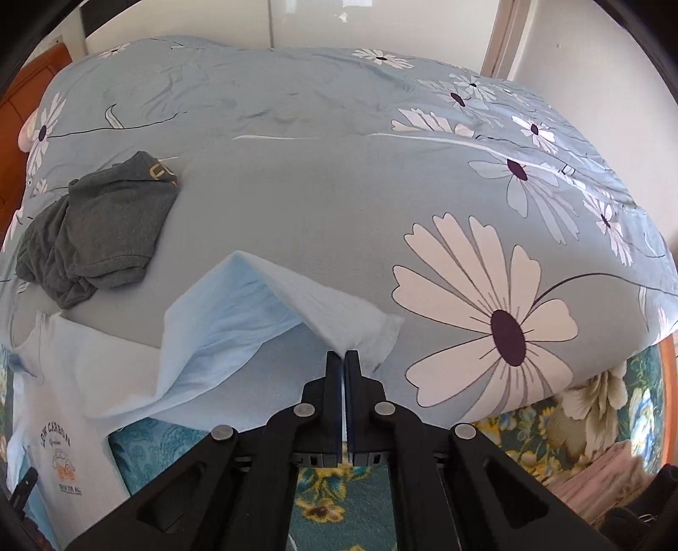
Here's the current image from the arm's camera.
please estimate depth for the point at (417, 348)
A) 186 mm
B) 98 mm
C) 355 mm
A)
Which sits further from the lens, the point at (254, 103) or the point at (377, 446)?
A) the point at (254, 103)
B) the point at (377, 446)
A)
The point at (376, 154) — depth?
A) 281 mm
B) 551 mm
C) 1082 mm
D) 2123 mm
A)
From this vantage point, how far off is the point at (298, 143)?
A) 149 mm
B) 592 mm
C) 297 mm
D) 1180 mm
C)
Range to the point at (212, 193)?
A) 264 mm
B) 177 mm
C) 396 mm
A)
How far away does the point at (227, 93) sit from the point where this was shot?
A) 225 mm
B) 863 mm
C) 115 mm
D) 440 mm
D)
